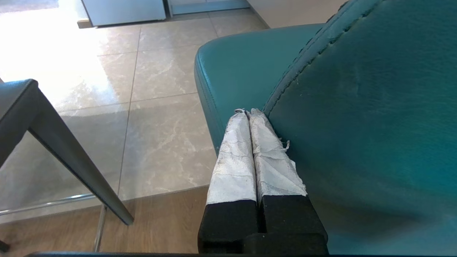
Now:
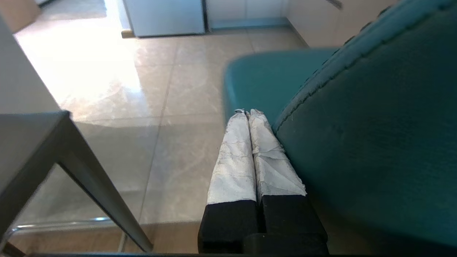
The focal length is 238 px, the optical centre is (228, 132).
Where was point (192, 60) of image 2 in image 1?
[156, 46]
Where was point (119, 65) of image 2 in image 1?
[80, 55]
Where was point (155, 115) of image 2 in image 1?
[123, 101]
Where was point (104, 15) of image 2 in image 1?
[56, 5]
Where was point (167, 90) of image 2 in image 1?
[133, 77]
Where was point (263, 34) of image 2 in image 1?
[224, 17]
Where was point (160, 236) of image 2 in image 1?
[139, 209]
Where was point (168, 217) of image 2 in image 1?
[146, 192]
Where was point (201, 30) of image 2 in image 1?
[163, 16]
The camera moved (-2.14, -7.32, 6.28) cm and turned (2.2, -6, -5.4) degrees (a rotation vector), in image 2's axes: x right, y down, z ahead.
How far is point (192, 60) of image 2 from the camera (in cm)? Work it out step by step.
In image 1: (156, 46)
Lens distortion: small
Without the rotation = (156, 46) rotated by (-2.2, 6, 5.4) degrees = (191, 53)
Shift in y = 53 - 60 = -7 px, too small to triangulate
Depth by eye ~ 171.4 cm
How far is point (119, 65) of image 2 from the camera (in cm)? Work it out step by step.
In image 1: (80, 55)
Lens distortion: small
Without the rotation = (80, 55) rotated by (-2.2, 6, 5.4) degrees = (121, 57)
Shift in y = 57 - 65 = -8 px, too small to triangulate
Depth by eye ~ 168.5 cm
